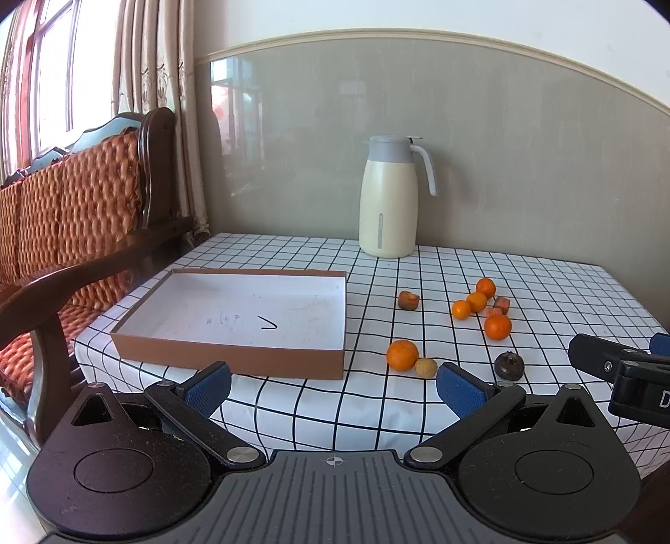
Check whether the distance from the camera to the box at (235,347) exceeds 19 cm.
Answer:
Yes
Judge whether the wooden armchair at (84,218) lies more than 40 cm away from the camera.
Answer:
Yes
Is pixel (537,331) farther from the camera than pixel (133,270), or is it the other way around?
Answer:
The farther one is pixel (133,270).
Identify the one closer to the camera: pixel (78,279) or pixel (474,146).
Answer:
Pixel (78,279) is closer to the camera.
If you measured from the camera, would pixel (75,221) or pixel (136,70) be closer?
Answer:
It looks like pixel (136,70) is nearer.
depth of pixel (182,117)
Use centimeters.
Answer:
About 72.9 cm from the camera.
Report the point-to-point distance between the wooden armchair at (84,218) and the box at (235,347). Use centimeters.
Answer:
Approximately 84.2 cm.
